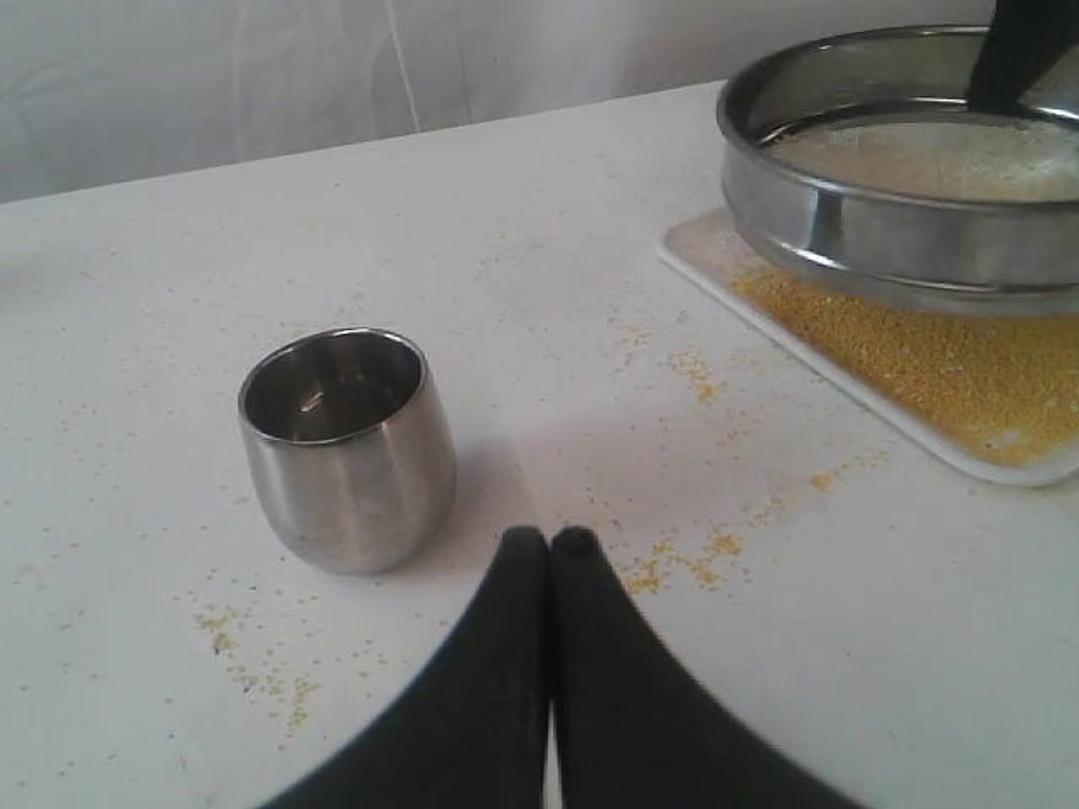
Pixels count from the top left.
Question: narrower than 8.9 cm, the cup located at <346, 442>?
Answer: Yes

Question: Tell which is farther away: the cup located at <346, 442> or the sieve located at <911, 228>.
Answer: The sieve

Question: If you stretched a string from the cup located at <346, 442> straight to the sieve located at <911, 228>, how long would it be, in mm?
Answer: About 222 mm

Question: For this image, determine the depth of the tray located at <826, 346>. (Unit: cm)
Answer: About 41.2 cm

